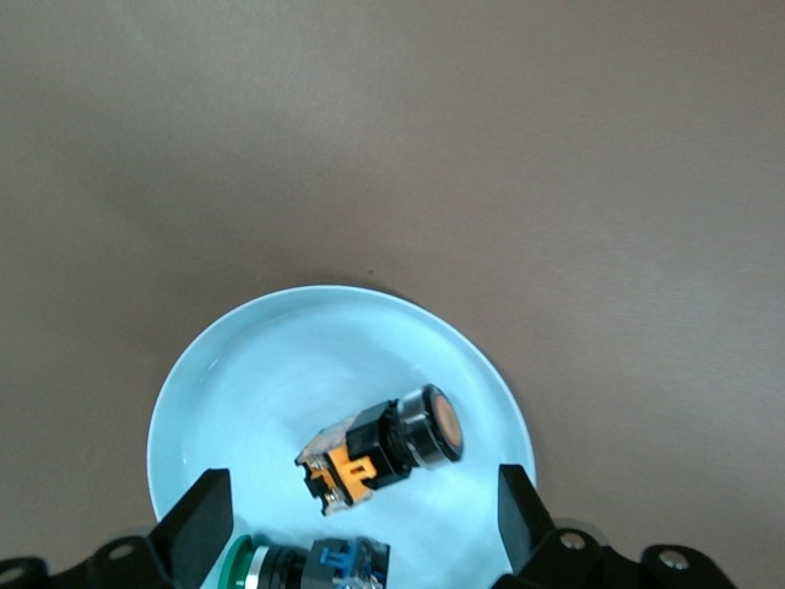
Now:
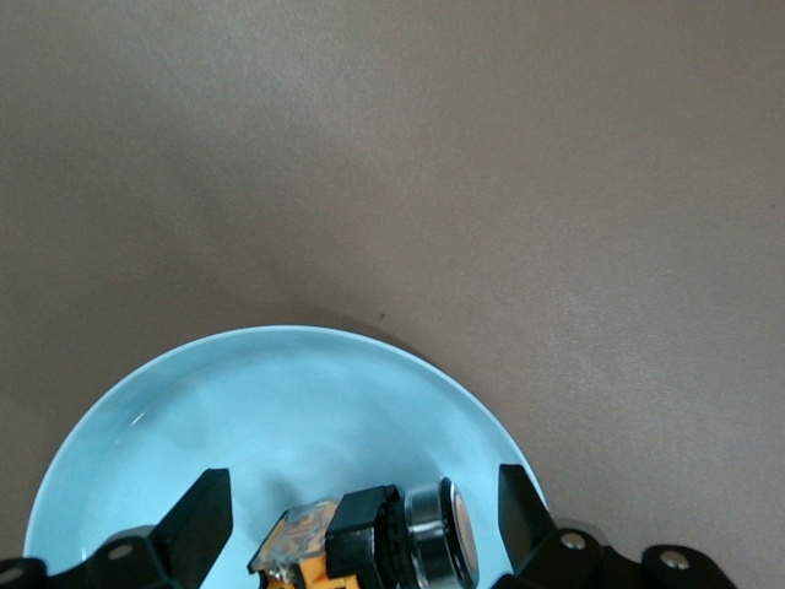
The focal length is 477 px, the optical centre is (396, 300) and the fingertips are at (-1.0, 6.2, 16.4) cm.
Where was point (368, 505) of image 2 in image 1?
[376, 412]
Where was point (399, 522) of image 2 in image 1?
[396, 419]
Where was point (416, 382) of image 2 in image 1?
[404, 318]
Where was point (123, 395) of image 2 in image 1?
[200, 348]
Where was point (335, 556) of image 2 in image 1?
[353, 446]
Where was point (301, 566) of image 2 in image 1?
[330, 454]
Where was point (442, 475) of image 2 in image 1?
[428, 383]
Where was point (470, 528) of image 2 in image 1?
[455, 420]
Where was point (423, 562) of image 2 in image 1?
[417, 446]
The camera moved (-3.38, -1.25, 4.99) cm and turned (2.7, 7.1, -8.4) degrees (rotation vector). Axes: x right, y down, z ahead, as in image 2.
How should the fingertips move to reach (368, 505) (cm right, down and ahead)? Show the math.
Same point in image 1: (376, 412)
Lens distortion: small
With the camera's turn undone = (376, 412) rotated by (-2.7, -7.1, 8.4) degrees = (297, 429)
Parallax in y = 429 - 505 = -76 px
Pixels from centre = 429 - 300 = 129 px
Depth = (focal length * move down - pixels from centre * move ahead) / parallax = (477 * (-1.25) - 129 * 4.99) / (-76) = (-596.25 - 643.71) / (-76) = -1239.96 / (-76) = 16.3 cm
Right of the camera = (x - centre x) * depth / focal length = (368 - 396) * 16.3 / 477 = -1.0 cm
Down from the camera = (y - centre y) * depth / focal length = (505 - 300) * 16.3 / 477 = 7.0 cm
From the fingertips = (right, down, depth) - fingertips = (-1.0, 7.0, 16.3) - (-1.0, 6.2, 16.4) = (0.0, 0.8, -0.1) cm
Is that point where the fingertips would close? yes
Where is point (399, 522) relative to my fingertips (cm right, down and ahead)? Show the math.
Same point in image 1: (396, 419)
Lens distortion: small
With the camera's turn undone = (396, 419) rotated by (-2.7, -7.1, 8.4) degrees = (317, 439)
Parallax in y = 439 - 522 = -83 px
Pixels from centre = 439 - 300 = 139 px
Depth = (focal length * move down - pixels from centre * move ahead) / parallax = (477 * (-1.25) - 139 * 4.99) / (-83) = (-596.25 - 693.61) / (-83) = -1289.86 / (-83) = 15.5 cm
Right of the camera = (x - centre x) * depth / focal length = (399 - 396) * 15.5 / 477 = 0.1 cm
Down from the camera = (y - centre y) * depth / focal length = (522 - 300) * 15.5 / 477 = 7.2 cm
From the fingertips = (right, down, depth) - fingertips = (0.1, 7.2, 15.5) - (-1.0, 6.2, 16.4) = (1.1, 1.0, -0.9) cm
Is that point where the fingertips would close? yes
